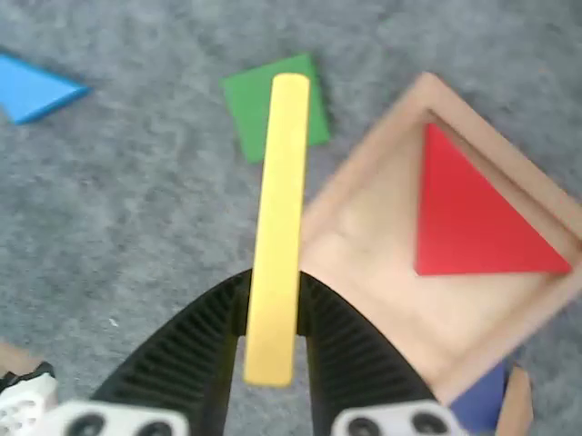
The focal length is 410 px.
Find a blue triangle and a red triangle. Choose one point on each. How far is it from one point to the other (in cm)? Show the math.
Blue triangle: at (36, 91), depth ~ 17.4 cm
Red triangle: at (482, 228), depth ~ 19.0 cm
Offset in the image plane ~ 20.3 cm
Depth offset = 19.0 - 17.4 = 1.6 cm
Total distance = sqrt(offset in the image plane**2 + depth offset**2) = sqrt(20.3**2 + 1.6**2) = 20.4 cm
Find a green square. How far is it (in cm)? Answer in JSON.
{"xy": [250, 109], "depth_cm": 17.4}
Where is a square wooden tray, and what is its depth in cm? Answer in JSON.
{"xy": [364, 228], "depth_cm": 19.6}
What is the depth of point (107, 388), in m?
0.081
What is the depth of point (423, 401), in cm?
8.0
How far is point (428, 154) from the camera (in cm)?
18.2
